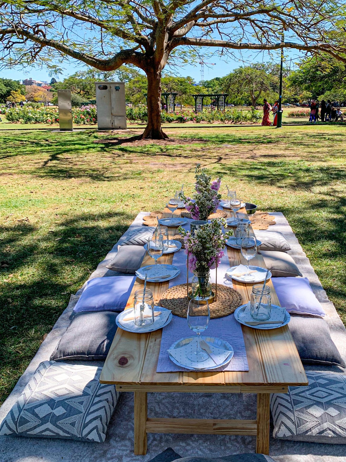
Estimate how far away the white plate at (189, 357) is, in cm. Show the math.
Endpoints: (168, 354), (233, 352)
Physical size ≈ 35.6 cm
Size in the image = √((233 - 168)² + (354 - 352)²) = 65 px
Focal length ≈ 410 px
Depth = focal length · physical size / size in the image = 410 · 35.6 / 65 = 224.6 cm
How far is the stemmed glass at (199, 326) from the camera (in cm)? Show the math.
Endpoints: (200, 299), (195, 361)
Physical size ≈ 32.3 cm
Size in the image = √((200 - 195)² + (361 - 299)²) = 62 px
Depth = focal length · physical size / size in the image = 410 · 32.3 / 62 = 213.6 cm
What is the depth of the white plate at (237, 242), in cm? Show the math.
Endpoints: (226, 241), (260, 245)
Physical size ≈ 32.9 cm
Size in the image = √((260 - 226)² + (245 - 241)²) = 34 px
Depth = focal length · physical size / size in the image = 410 · 32.9 / 34 = 396.7 cm
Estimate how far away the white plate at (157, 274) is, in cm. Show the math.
Endpoints: (135, 272), (180, 272)
Physical size ≈ 34.7 cm
Size in the image = 180 - 135 = 45 px
Depth = focal length · physical size / size in the image = 410 · 34.7 / 45 = 316.2 cm
